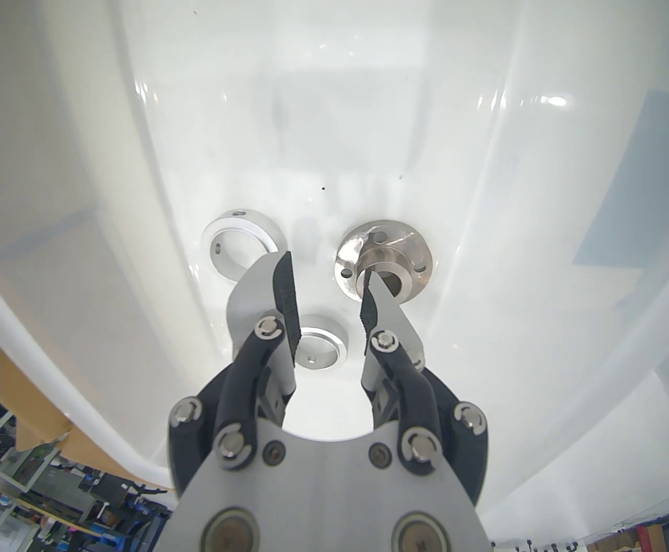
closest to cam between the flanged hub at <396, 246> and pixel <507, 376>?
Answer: the flanged hub at <396, 246>
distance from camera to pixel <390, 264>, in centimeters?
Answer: roughly 13.5 cm
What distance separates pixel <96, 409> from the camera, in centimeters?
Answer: roughly 11.8 cm
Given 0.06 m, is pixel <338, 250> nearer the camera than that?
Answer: no
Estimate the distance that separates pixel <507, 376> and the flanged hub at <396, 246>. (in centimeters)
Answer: roughly 15.9 cm
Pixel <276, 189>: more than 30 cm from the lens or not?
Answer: no
